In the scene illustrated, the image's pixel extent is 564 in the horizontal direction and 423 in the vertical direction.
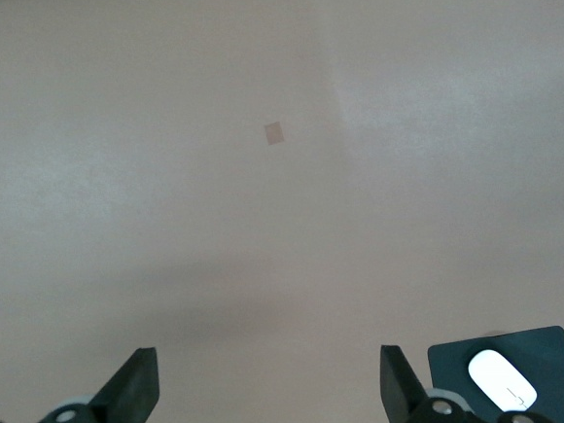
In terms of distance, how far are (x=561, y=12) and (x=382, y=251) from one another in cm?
42.0

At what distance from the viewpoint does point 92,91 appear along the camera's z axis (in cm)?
56.5

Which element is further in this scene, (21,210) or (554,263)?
(21,210)

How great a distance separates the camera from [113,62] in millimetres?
559

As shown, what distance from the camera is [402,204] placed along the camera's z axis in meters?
0.55

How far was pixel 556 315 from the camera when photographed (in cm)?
54.4

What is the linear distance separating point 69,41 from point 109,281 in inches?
14.25

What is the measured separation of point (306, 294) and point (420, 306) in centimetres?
17.2

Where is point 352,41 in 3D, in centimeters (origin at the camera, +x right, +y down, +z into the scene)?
(10.1, -24.4, 53.5)

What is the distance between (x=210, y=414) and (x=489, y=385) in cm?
42.3

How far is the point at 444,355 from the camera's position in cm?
55.8

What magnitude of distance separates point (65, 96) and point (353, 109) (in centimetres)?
42.7

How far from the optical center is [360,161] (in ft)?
1.80

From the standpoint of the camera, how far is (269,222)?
0.56 meters

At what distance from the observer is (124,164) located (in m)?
0.57

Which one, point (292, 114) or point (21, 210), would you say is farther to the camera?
point (21, 210)

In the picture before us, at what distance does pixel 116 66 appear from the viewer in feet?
1.83

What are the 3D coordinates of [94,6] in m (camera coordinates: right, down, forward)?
(-0.273, -0.299, 0.554)

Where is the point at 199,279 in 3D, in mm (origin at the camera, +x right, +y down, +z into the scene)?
(-124, 103, 576)

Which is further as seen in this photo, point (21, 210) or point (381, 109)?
point (21, 210)

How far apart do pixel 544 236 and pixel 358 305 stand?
0.29m
